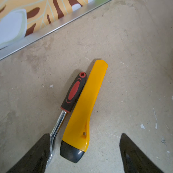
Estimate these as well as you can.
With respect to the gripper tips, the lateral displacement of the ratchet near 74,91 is 1.8 cm left.
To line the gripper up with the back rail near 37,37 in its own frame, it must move 7.9 cm up.
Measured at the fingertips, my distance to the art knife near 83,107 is 5.8 cm.
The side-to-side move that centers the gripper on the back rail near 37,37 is 10.4 cm left.
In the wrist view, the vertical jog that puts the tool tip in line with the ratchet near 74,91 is 1.0 cm up.
